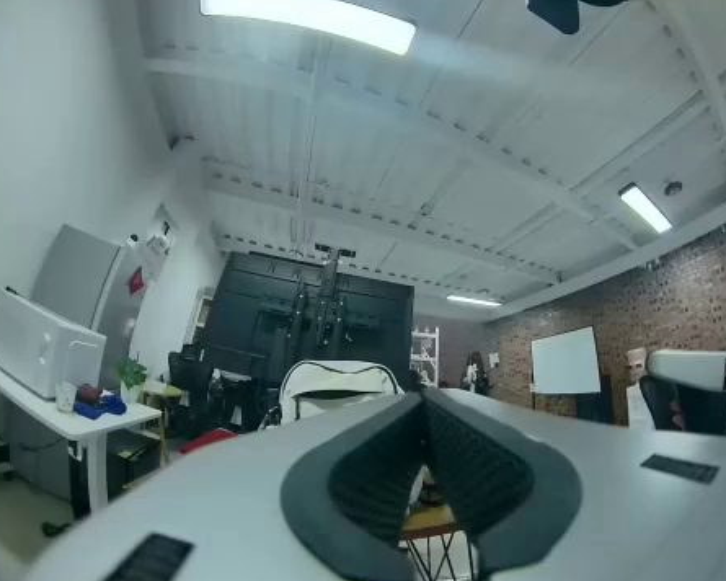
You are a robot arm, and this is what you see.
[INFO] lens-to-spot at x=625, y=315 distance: 7.6 feet
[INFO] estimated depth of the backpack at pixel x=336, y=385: 2.2 feet
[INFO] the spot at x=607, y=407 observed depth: 7.3 feet
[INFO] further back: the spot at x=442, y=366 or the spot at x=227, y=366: the spot at x=442, y=366
